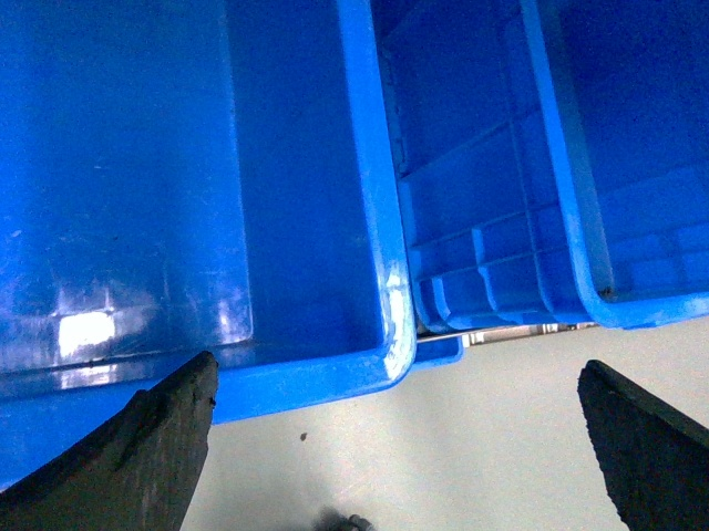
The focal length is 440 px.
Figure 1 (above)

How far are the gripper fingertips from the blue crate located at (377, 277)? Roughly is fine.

8 cm away.

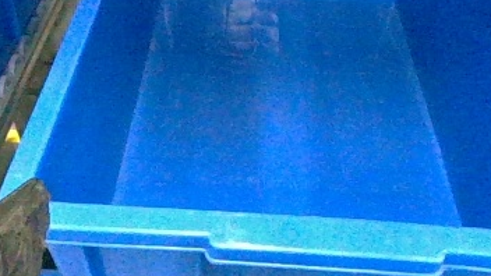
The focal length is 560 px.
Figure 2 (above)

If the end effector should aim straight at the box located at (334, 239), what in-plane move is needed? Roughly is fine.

Move 5 cm right and 15 cm down to align with the box located at (334, 239).

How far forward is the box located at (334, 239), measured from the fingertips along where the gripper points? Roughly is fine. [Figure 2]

Roughly 13 cm ahead of the tips.

